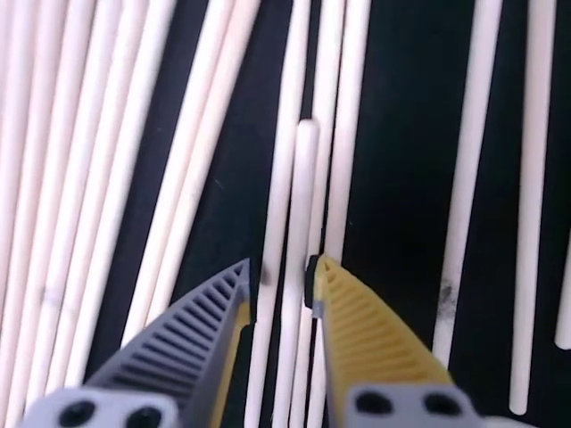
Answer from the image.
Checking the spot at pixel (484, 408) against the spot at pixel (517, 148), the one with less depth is the spot at pixel (517, 148).
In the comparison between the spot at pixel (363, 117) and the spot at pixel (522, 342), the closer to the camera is the spot at pixel (363, 117).
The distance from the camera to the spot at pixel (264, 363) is 15 cm.
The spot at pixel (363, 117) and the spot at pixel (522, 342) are 10 cm apart.
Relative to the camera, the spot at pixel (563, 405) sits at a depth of 15 cm.
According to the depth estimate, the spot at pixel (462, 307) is 14 cm from the camera.
